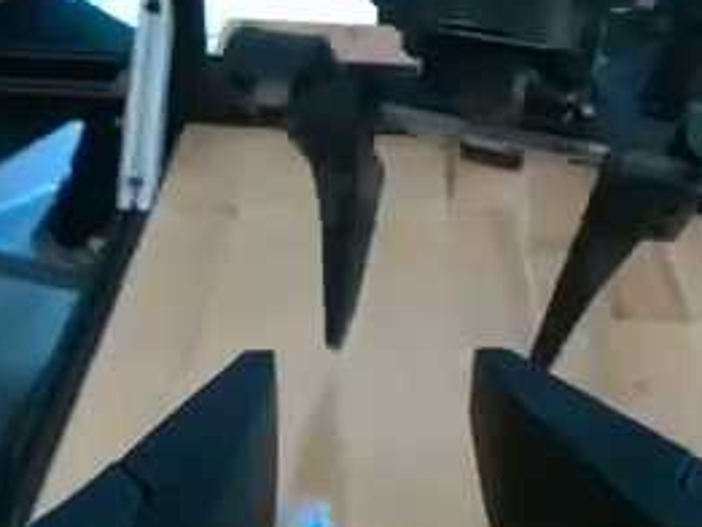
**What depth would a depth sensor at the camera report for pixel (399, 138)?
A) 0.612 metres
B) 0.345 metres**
A

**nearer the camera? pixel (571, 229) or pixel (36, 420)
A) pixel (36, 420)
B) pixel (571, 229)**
A

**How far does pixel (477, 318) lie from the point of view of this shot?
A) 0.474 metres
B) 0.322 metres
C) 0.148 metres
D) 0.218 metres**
A

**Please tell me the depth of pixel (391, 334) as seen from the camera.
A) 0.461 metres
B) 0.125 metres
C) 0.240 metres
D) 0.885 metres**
A

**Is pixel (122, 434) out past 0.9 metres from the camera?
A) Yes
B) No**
B

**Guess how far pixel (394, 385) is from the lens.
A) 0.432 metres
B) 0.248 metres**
A

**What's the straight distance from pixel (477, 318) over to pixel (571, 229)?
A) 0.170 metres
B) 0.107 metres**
B

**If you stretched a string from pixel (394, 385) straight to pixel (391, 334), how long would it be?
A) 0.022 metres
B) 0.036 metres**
B

